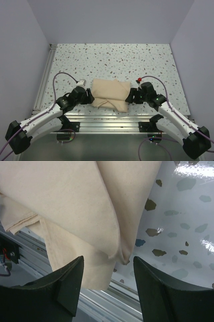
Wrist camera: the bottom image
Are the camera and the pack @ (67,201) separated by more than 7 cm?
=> yes
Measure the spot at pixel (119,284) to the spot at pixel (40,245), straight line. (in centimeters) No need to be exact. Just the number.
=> 23
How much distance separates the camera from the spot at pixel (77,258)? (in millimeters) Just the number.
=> 133
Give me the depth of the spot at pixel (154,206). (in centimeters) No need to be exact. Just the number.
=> 18
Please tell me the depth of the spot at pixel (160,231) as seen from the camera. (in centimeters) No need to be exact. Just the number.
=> 18
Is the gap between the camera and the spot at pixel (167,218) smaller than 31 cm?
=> yes
